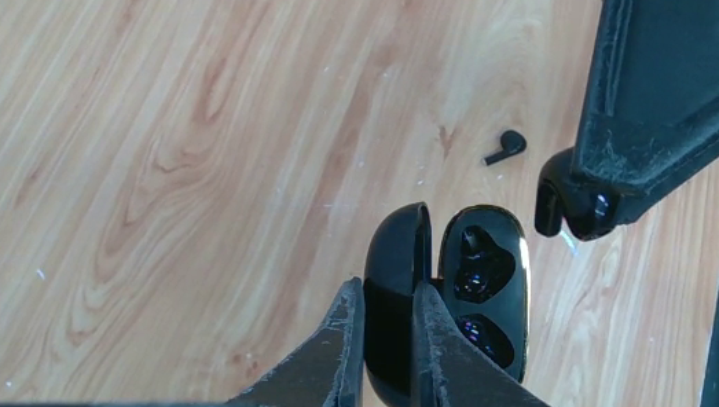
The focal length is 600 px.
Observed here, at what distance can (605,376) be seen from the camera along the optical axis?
35.6cm

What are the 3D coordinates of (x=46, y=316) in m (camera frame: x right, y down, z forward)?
(-0.185, 0.067, 0.359)

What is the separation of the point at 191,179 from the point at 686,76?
33.4 cm

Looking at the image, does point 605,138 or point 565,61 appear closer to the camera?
point 605,138

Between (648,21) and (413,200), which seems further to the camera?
(413,200)

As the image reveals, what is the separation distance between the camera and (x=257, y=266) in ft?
1.22

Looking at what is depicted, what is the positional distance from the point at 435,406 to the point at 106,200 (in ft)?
1.14

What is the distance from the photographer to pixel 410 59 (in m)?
0.42

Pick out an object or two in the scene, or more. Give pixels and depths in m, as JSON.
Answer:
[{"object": "black earbud", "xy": [503, 147], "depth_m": 0.403}]

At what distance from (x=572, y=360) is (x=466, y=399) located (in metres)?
0.31

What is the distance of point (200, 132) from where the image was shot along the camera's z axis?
0.40 meters

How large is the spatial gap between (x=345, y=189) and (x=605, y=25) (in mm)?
293

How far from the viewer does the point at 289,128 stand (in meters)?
0.40

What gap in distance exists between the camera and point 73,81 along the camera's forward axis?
1.344 feet

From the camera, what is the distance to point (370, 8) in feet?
1.43

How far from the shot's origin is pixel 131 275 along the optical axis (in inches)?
14.52

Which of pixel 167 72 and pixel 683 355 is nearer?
pixel 683 355

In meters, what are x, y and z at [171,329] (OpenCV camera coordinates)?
(-0.112, 0.075, 0.359)
